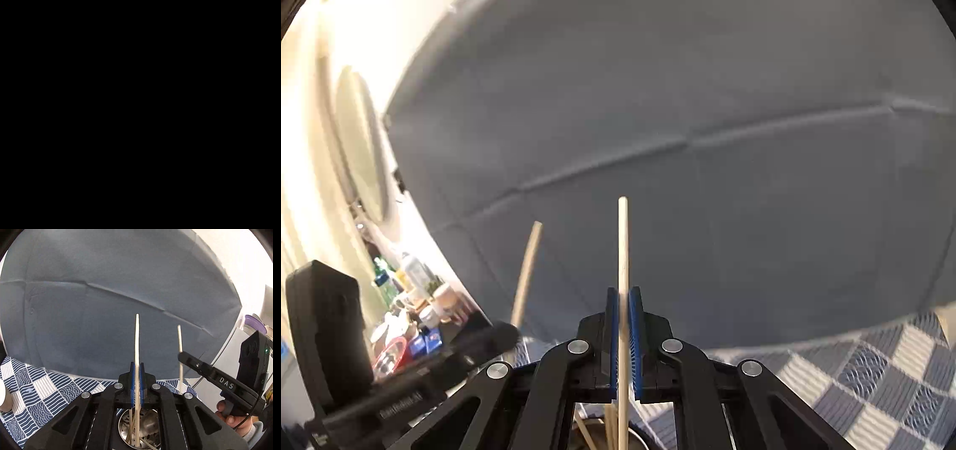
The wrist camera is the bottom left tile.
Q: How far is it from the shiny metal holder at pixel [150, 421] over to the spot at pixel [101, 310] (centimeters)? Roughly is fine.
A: approximately 27 cm
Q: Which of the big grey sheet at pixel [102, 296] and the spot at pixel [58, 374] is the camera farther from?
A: the spot at pixel [58, 374]
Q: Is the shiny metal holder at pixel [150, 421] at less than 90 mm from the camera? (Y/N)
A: N
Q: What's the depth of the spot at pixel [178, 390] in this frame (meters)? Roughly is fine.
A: approximately 0.47 m
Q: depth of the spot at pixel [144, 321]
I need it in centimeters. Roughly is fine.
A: approximately 28 cm
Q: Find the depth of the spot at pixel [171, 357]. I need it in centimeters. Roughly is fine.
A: approximately 40 cm
